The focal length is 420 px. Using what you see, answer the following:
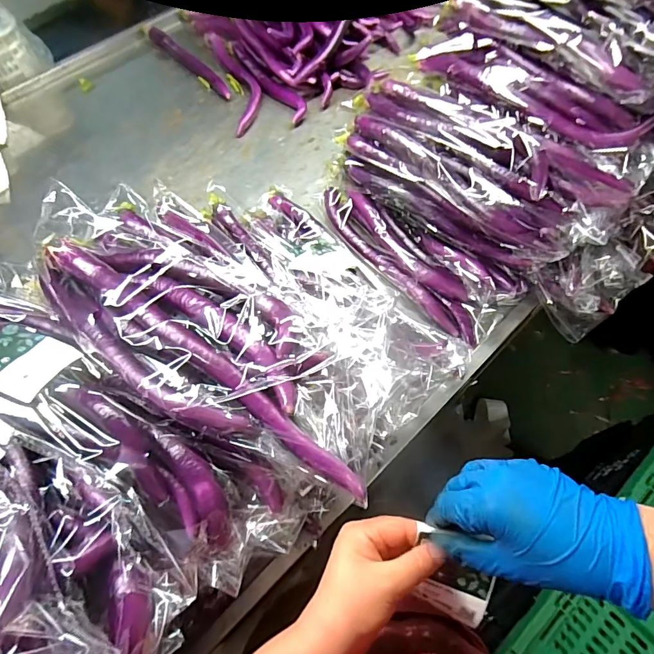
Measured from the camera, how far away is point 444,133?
0.55m

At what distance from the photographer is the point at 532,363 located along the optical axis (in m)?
1.38

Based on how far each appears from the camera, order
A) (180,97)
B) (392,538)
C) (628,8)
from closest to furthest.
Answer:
(392,538) < (628,8) < (180,97)

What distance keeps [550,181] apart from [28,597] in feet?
2.03

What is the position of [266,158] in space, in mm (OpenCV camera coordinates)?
(-112, -314, 776)

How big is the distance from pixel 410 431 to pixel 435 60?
0.56 metres

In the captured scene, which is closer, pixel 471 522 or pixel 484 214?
pixel 471 522

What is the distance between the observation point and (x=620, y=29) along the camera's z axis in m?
0.51

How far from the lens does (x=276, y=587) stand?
45.5 cm

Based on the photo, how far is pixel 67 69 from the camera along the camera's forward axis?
35.78 inches

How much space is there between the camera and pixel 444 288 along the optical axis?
574 millimetres

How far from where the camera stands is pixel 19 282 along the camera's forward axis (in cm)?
45.2

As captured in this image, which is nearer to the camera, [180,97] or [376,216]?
[376,216]

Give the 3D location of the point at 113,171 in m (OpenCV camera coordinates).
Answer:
(-0.380, -0.277, 0.742)

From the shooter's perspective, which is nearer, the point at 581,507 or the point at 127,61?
the point at 581,507

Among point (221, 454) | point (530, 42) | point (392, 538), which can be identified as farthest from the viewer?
point (530, 42)

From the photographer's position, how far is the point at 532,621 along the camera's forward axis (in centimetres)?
59.6

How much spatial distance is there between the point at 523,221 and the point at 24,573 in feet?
1.88

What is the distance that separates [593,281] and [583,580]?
44.0cm

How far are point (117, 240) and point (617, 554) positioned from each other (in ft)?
1.67

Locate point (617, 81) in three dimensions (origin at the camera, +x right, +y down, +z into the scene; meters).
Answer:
(0.340, -0.287, 0.488)

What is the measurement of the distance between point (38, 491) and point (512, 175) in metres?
0.59

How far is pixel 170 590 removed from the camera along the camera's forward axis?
30.7 centimetres
